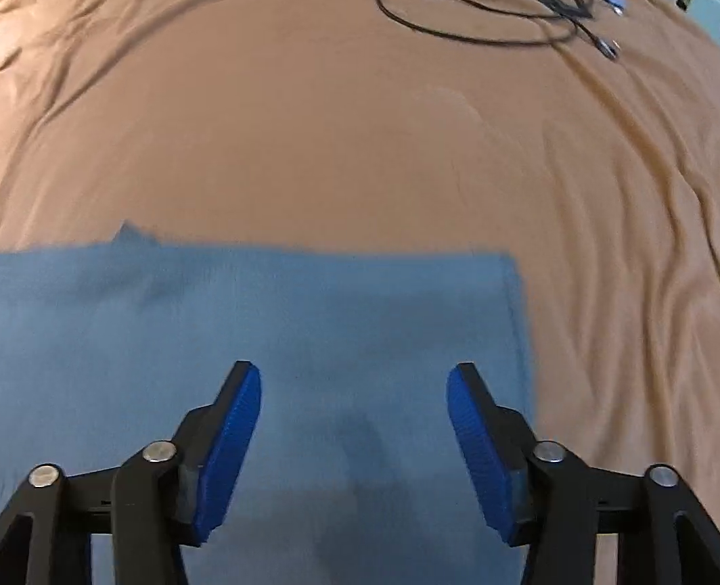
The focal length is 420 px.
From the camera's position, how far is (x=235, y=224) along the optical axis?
22.4 centimetres

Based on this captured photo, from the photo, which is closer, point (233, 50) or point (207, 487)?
point (207, 487)

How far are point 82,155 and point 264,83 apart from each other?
0.469 feet

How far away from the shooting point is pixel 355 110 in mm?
254

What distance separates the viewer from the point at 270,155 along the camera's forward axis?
9.52 inches

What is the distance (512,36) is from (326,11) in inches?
6.10

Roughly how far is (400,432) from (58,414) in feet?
0.553

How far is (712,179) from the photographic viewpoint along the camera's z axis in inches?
9.43

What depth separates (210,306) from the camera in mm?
196

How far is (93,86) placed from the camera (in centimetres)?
27.3

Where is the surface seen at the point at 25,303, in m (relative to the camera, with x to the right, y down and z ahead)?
(-0.196, 0.011, 0.194)

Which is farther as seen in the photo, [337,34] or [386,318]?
[337,34]

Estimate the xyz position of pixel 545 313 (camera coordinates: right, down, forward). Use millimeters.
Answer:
(94, 12, 204)

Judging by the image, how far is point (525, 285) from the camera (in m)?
0.210

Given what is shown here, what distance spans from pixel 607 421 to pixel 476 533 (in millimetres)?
86

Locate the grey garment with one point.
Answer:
(196, 349)

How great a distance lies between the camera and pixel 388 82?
0.264 meters

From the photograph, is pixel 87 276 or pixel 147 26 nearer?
pixel 87 276
